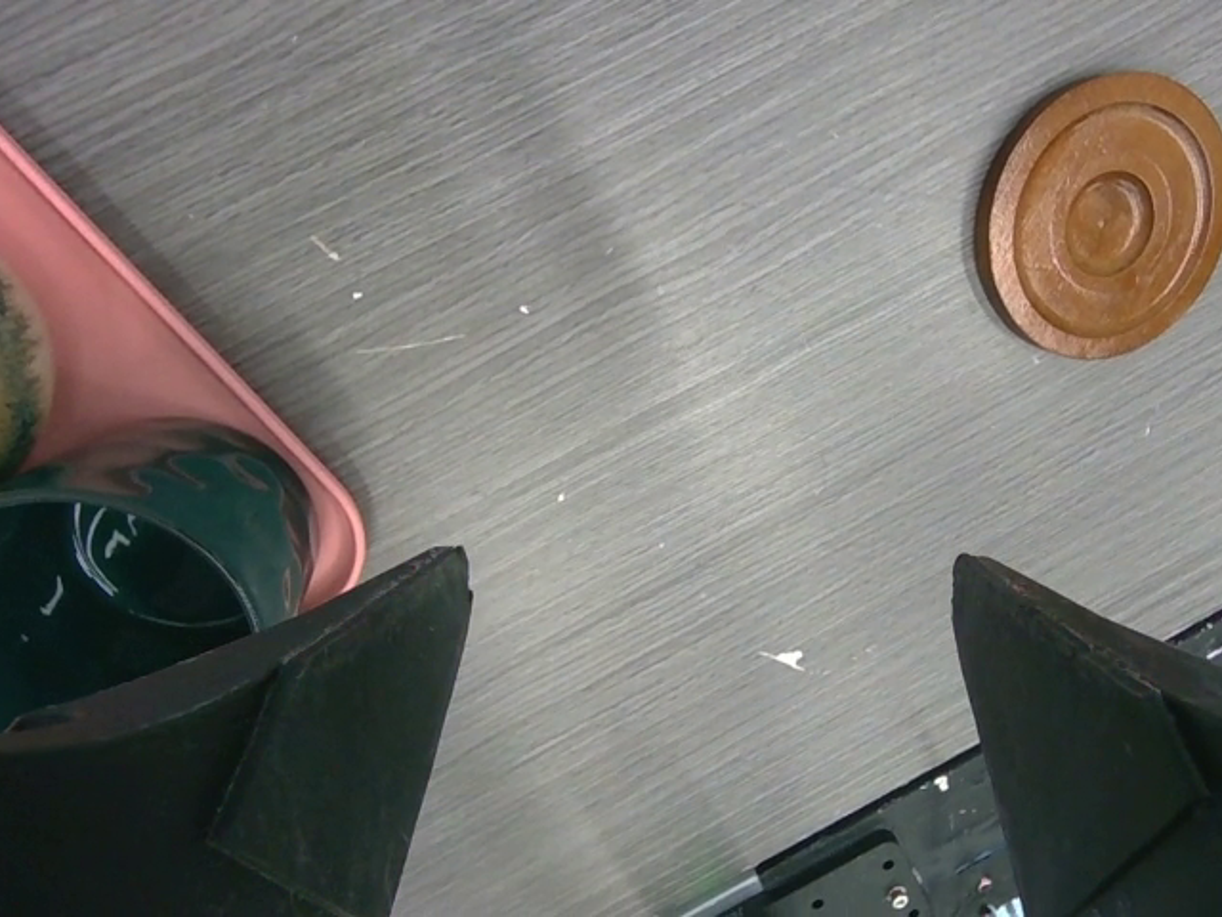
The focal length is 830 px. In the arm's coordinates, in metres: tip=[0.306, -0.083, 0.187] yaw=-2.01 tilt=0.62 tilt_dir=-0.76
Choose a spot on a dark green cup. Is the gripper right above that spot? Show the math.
Dark green cup: at (111, 564)
Where the gripper would land: (613, 383)
Error right in the picture ≈ -0.177 m
Error up in the picture ≈ -0.053 m
Picture right, in the arm's axes = (cos(yaw), sin(yaw)) = (cos(-2.01), sin(-2.01)) = (-0.425, -0.905)
Picture up, in the arm's axes = (-sin(yaw), cos(yaw)) = (0.905, -0.425)
Move = error right * picture right + error up * picture up = -0.177 * (-0.425, -0.905) + (-0.053) * (0.905, -0.425) = (0.027, 0.183) m
Target = tip + move = (0.306, -0.083) + (0.027, 0.183) = (0.333, 0.100) m
Distance to move = sqrt(0.027^2 + 0.183^2) = 0.185 m
Lined up (within 0.02 m)? 0.185 >= 0.02, so no
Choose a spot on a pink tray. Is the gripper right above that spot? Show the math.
Pink tray: at (140, 367)
Where the gripper would land: (613, 383)
Error right in the picture ≈ -0.158 m
Error up in the picture ≈ 0.013 m
Picture right, in the arm's axes = (cos(yaw), sin(yaw)) = (cos(-2.01), sin(-2.01)) = (-0.425, -0.905)
Picture up, in the arm's axes = (-sin(yaw), cos(yaw)) = (0.905, -0.425)
Move = error right * picture right + error up * picture up = -0.158 * (-0.425, -0.905) + 0.013 * (0.905, -0.425) = (0.079, 0.137) m
Target = tip + move = (0.306, -0.083) + (0.079, 0.137) = (0.385, 0.054) m
Distance to move = sqrt(0.079^2 + 0.137^2) = 0.158 m
Lined up (within 0.02 m)? 0.158 >= 0.02, so no
